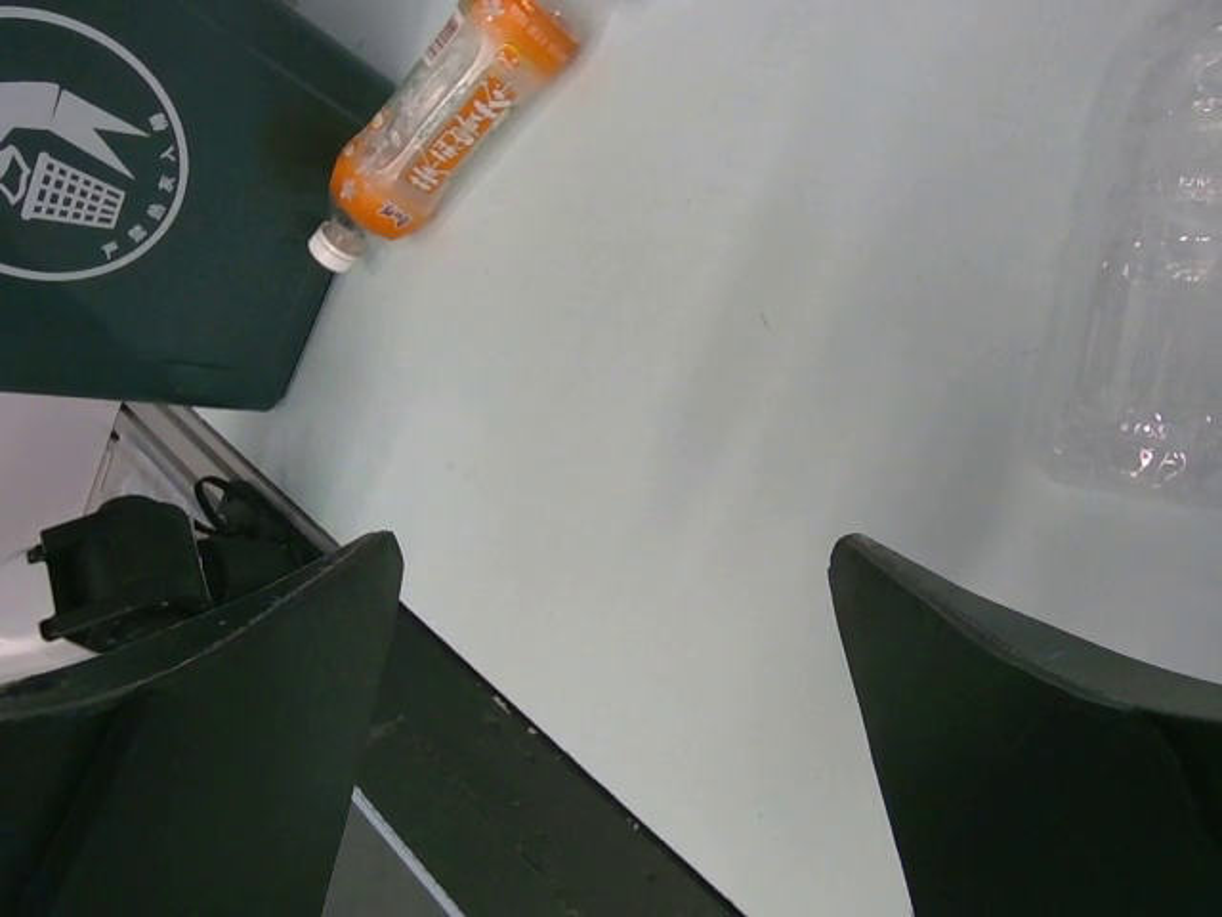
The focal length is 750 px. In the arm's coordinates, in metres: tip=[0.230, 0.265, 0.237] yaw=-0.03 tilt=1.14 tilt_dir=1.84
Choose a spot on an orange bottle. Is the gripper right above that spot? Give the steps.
Orange bottle: at (499, 52)
Going straight down, the gripper lands at: (883, 569)
Gap right in the image ≈ -0.173 m
Gap up in the image ≈ 0.285 m
Image right, in the arm's axes = (cos(yaw), sin(yaw)) = (cos(-0.03), sin(-0.03)) = (1.000, -0.030)
Image up, in the arm's axes = (-sin(yaw), cos(yaw)) = (0.030, 1.000)
Move = gap right · image right + gap up · image up = -0.173 · (1.000, -0.030) + 0.285 · (0.030, 1.000) = (-0.164, 0.290) m
Goal = tip + move = (0.230, 0.265) + (-0.164, 0.290) = (0.066, 0.555) m
Length of the move = √((-0.164)² + 0.290²) = 0.333 m
Lined up (within 0.02 m)? 0.333 ≥ 0.02, so no
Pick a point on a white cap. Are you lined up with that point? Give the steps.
White cap: at (325, 249)
Going straight down, the gripper lands at: (883, 569)
Gap right in the image ≈ -0.329 m
Gap up in the image ≈ 0.212 m
Image right, in the arm's axes = (cos(yaw), sin(yaw)) = (cos(-0.03), sin(-0.03)) = (1.000, -0.030)
Image up, in the arm's axes = (-sin(yaw), cos(yaw)) = (0.030, 1.000)
Move = gap right · image right + gap up · image up = -0.329 · (1.000, -0.030) + 0.212 · (0.030, 1.000) = (-0.323, 0.222) m
Goal = tip + move = (0.230, 0.265) + (-0.323, 0.222) = (-0.093, 0.487) m
Length of the move = √((-0.323)² + 0.222²) = 0.392 m
Lined up (within 0.02 m)? 0.392 ≥ 0.02, so no
